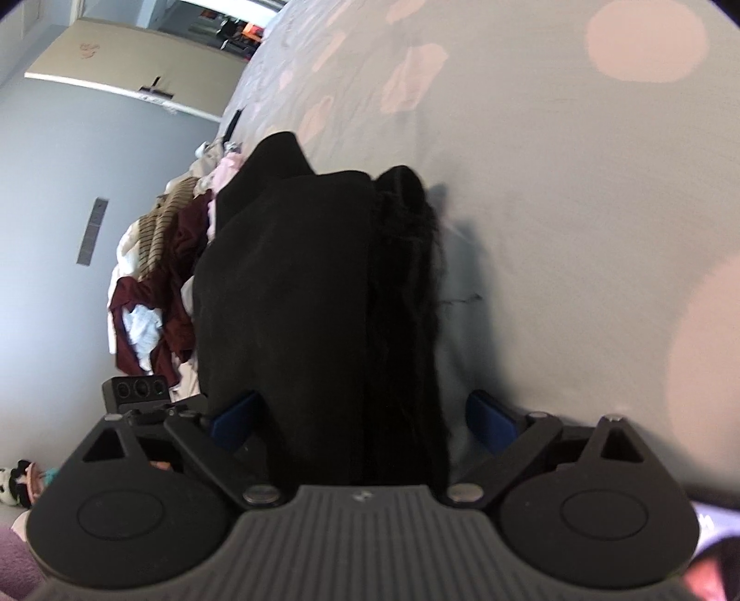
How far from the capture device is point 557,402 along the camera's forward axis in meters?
0.11

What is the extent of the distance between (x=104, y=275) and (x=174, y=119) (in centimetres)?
109.2

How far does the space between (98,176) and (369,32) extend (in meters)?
2.03

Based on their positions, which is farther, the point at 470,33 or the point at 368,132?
the point at 368,132

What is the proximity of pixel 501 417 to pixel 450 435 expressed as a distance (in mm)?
43

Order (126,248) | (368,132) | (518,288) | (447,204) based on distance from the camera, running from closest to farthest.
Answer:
(518,288) < (447,204) < (368,132) < (126,248)

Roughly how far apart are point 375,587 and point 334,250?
0.11 m

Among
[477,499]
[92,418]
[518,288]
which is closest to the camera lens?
[477,499]

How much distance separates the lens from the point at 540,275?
12.2 centimetres

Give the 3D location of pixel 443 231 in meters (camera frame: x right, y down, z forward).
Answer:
(0.039, -0.039, 0.166)

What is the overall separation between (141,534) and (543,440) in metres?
0.09

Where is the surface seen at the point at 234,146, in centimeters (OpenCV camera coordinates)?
(-28.2, -35.5, 65.4)

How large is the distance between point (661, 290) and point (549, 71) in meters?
0.12

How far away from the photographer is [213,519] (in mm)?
47

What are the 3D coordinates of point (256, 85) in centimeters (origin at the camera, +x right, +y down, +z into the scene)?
(-29.8, -62.2, 77.6)

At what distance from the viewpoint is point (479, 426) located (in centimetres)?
11.6

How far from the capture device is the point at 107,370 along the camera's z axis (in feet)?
4.90

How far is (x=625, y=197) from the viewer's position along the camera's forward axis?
94 millimetres

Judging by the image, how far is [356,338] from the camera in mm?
114

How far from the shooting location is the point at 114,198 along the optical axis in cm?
154.9

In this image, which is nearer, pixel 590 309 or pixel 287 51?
pixel 590 309

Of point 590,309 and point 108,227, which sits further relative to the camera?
point 108,227

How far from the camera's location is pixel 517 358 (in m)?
0.12
